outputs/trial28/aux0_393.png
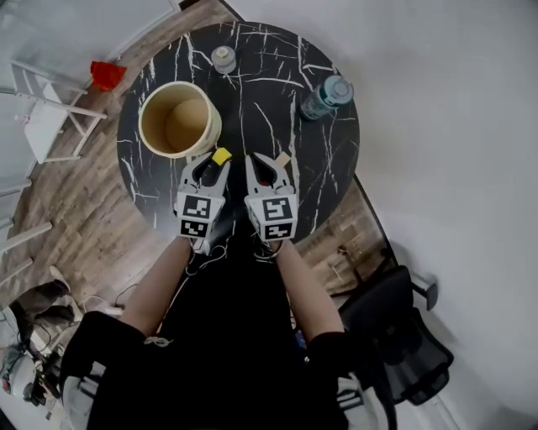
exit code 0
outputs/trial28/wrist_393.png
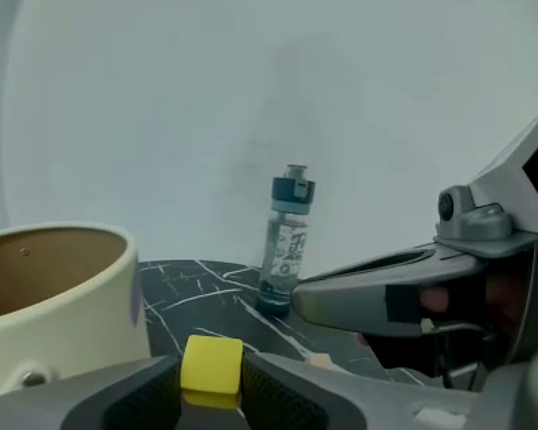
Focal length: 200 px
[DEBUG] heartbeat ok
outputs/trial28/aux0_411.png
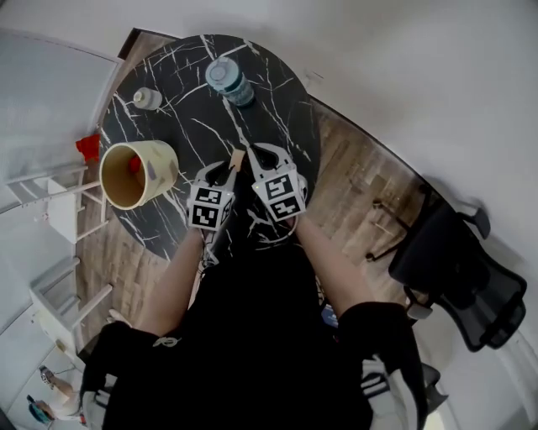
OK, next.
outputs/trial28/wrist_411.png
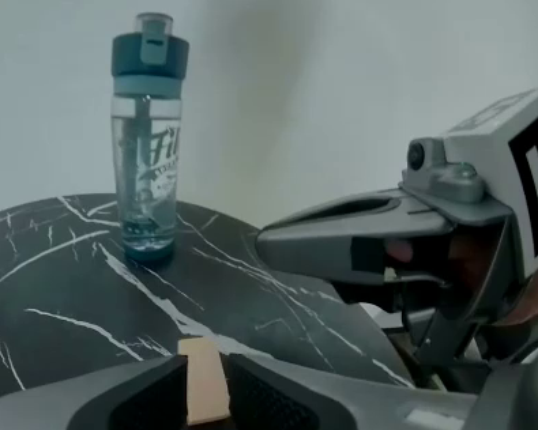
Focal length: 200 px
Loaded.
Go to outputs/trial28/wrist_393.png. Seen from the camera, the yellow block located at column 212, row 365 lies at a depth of 9.6 centimetres.
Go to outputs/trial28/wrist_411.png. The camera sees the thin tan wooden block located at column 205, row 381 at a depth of 10.8 centimetres.
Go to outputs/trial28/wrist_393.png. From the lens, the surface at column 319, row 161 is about 60.7 centimetres away.
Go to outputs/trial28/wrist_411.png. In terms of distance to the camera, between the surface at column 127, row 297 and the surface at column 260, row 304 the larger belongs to the surface at column 260, row 304.
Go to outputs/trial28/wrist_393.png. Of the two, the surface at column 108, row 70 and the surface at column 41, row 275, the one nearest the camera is the surface at column 41, row 275.
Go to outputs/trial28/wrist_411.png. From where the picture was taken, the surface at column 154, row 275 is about 20.7 centimetres away.
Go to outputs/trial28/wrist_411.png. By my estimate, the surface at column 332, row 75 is 43.8 centimetres from the camera.
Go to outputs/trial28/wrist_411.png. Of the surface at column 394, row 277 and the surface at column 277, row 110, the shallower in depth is the surface at column 394, row 277.
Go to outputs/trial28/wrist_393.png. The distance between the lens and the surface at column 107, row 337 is 6.6 centimetres.
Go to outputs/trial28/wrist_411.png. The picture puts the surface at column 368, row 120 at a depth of 49.6 centimetres.
